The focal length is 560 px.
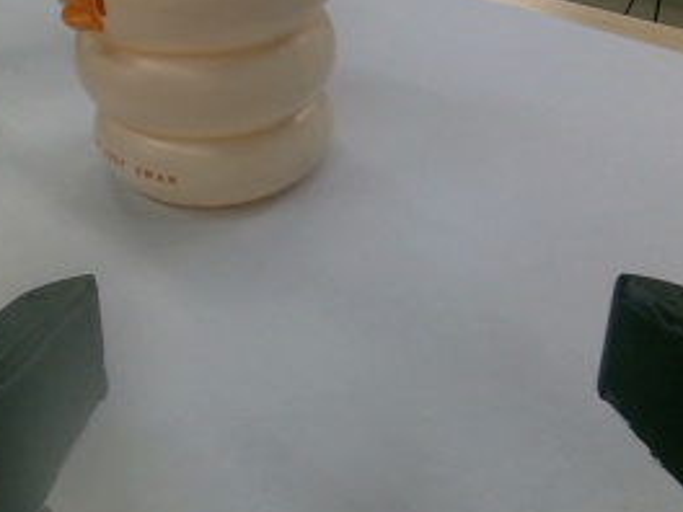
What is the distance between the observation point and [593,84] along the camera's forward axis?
1.044 ft

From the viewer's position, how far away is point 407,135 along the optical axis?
0.272 meters

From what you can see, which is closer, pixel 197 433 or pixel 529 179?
pixel 197 433

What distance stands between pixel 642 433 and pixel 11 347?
3.64 inches

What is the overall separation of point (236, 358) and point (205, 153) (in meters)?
0.077

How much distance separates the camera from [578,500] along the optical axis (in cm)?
14.5

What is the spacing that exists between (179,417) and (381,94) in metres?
0.208

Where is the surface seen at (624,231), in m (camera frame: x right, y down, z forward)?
(0.109, -0.009, 0.225)

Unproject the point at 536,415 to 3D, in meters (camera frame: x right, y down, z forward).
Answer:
(0.055, 0.045, 0.163)

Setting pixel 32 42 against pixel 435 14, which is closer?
pixel 32 42

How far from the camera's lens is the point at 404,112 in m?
0.288

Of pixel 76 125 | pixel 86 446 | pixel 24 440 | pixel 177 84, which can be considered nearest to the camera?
pixel 24 440

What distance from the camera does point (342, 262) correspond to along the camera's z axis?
206 millimetres

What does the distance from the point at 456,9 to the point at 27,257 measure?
0.326 metres

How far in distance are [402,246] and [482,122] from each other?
10.4cm

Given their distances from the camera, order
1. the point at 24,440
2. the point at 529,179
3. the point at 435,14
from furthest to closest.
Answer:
the point at 435,14 → the point at 529,179 → the point at 24,440

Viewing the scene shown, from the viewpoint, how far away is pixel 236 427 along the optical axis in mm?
155

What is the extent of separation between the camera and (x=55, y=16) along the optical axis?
0.372 metres

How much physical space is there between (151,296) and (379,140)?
0.133 metres

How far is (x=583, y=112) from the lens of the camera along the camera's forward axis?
0.294 metres

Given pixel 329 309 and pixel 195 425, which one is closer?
pixel 195 425

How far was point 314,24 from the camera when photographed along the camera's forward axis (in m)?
0.202

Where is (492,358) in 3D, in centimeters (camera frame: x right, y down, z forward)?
(4.6, 3.2, 17.7)
